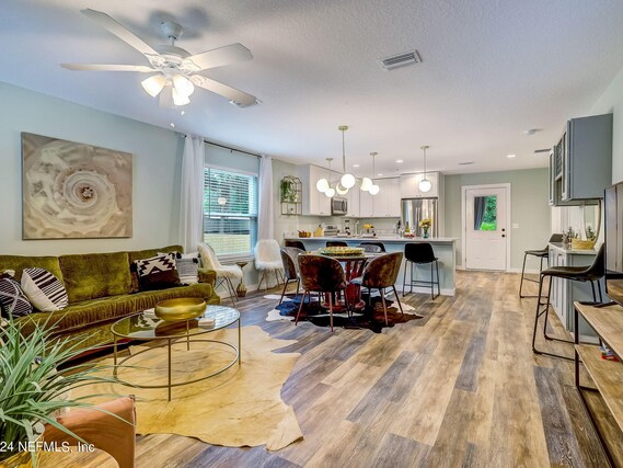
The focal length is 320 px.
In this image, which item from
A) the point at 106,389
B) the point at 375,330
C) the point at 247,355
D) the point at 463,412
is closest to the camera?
the point at 463,412

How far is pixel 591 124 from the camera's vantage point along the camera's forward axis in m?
2.86

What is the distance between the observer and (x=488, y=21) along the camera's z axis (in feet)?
6.68

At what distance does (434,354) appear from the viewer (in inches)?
112

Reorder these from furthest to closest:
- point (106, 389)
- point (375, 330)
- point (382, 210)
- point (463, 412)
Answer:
point (382, 210), point (375, 330), point (106, 389), point (463, 412)

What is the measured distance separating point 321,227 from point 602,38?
18.4 ft

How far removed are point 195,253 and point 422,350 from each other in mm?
3011

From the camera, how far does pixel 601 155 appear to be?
9.30 ft

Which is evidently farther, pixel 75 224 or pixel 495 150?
pixel 495 150

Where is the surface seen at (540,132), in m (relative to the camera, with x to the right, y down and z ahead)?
(3.23, -1.44, 4.40)

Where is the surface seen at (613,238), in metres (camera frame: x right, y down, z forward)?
(1.83, 0.03, 1.87)

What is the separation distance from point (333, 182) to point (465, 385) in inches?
232

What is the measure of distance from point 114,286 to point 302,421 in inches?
106

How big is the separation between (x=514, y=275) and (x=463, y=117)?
4694 millimetres

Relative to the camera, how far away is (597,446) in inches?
63.9

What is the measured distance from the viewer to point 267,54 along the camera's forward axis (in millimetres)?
2506

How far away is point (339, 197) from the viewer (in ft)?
25.8

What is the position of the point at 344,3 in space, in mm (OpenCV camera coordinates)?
(202, -1386, 1929)

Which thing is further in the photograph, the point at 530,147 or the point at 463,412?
the point at 530,147

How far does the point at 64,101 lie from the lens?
11.6 feet

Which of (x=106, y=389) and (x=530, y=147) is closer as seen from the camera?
(x=106, y=389)

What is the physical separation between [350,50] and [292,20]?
0.54m

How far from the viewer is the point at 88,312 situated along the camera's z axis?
285 cm
